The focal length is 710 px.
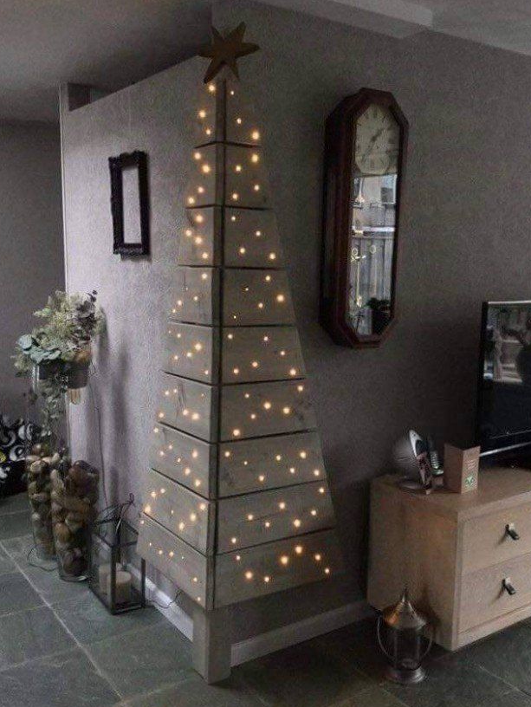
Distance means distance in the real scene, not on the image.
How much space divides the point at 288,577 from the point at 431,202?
5.10ft

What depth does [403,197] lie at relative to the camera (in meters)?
2.67

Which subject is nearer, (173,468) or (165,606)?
(173,468)

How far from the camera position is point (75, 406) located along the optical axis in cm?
371

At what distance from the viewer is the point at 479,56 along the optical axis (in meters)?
2.90

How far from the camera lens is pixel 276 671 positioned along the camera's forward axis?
2.55m

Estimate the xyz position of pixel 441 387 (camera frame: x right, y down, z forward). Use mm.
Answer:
(751, 146, 3013)

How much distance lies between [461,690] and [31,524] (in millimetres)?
2410

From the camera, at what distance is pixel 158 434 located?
2.55 meters

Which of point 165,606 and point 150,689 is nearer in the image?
point 150,689

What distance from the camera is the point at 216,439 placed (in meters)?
2.30

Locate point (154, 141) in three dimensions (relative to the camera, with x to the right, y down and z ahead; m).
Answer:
(-0.43, -0.83, 2.77)

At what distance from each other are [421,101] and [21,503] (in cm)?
319

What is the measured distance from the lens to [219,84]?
224 cm

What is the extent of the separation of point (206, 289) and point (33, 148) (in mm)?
2780

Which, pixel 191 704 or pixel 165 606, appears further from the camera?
pixel 165 606

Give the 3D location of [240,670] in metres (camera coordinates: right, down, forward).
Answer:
(-0.09, 1.15, 2.55)

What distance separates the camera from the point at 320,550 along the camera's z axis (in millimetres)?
2547

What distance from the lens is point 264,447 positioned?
2389 millimetres

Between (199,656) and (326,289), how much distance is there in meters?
1.38

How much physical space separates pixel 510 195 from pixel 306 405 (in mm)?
1417
